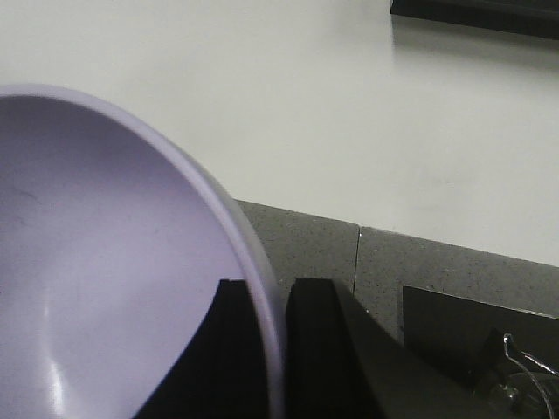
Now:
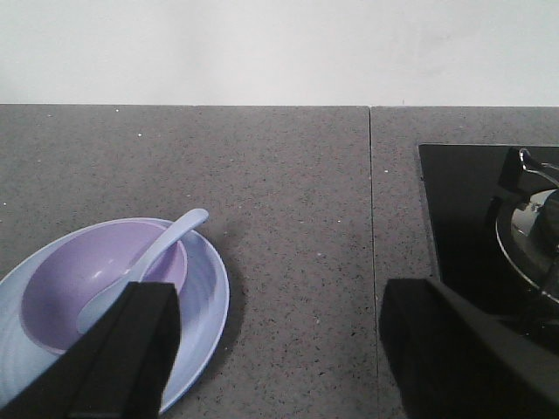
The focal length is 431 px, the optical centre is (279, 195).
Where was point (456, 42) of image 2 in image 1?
[454, 188]
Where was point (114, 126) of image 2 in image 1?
hidden
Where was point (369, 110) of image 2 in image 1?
[359, 230]
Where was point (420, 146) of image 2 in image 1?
[404, 287]
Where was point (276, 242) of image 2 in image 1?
hidden
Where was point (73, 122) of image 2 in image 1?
hidden
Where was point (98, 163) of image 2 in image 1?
hidden
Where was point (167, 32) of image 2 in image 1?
[171, 119]
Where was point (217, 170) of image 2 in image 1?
hidden
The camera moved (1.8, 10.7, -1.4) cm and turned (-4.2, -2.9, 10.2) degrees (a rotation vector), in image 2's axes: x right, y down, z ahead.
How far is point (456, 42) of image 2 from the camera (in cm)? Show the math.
Same point in image 1: (454, 188)
Lens distortion: small
Corrected for the turn = (454, 188) rotated by (4.2, 2.9, -10.2) degrees = (474, 122)
Disparity in y = 122 - 42 = 80 px
Pixels from centre = 122 - 195 = -73 px
Depth = (focal length * move down - pixels from centre * move ahead) / disparity = (431 * 10.7 - (-73) * (-1.4)) / 80 = (4611.7 - 102.2) / 80 = 4509.5 / 80 = 56.4 cm
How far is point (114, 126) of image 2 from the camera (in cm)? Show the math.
Same point in image 1: hidden, so can't triangulate
Depth ~ 66.0 cm
